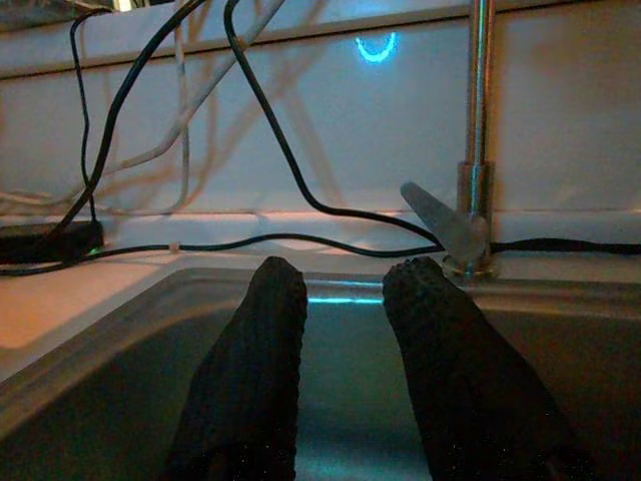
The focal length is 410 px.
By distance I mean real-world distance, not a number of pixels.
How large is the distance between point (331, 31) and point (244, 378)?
340mm

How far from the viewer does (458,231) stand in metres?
0.276

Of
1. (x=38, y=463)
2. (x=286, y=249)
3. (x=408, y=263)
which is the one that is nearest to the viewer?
(x=408, y=263)

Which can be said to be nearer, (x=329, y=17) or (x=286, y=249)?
(x=329, y=17)

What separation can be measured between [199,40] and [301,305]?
0.334 m

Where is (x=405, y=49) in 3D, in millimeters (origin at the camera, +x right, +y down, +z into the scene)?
(72, -155, 333)

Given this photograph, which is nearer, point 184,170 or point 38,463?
point 38,463

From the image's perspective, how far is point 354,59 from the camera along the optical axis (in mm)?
348

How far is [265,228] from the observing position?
16.33 inches

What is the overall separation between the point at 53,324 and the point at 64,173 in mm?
224

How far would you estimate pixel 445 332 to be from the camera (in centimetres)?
7.4

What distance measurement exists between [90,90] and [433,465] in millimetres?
479

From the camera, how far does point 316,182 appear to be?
392mm

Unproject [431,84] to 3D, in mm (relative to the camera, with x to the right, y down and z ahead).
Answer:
(93, -125, 333)

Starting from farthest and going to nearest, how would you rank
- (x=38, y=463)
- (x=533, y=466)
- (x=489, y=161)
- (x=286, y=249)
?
(x=286, y=249)
(x=489, y=161)
(x=38, y=463)
(x=533, y=466)

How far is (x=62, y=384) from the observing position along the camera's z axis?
0.233m

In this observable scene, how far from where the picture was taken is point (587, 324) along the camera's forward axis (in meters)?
0.262

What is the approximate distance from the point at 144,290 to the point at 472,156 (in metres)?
0.289

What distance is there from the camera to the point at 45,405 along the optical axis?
8.65 inches

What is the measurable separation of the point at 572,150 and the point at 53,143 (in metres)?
0.527

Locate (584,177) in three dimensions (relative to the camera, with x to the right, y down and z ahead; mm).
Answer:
(219, -47, 328)

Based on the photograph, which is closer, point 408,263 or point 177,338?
point 408,263

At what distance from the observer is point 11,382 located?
0.761 ft
